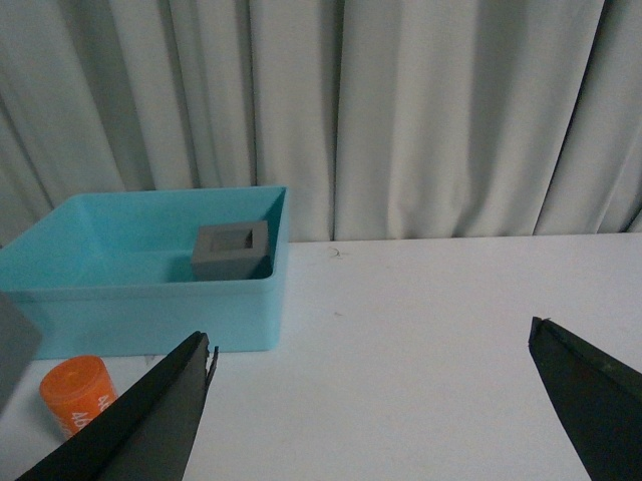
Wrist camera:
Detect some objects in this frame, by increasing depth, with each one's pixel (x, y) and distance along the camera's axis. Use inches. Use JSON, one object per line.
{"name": "gray block", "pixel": [240, 251], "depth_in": 18.3}
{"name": "gray curtain", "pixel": [426, 118], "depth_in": 21.1}
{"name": "teal plastic bin", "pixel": [101, 274], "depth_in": 22.7}

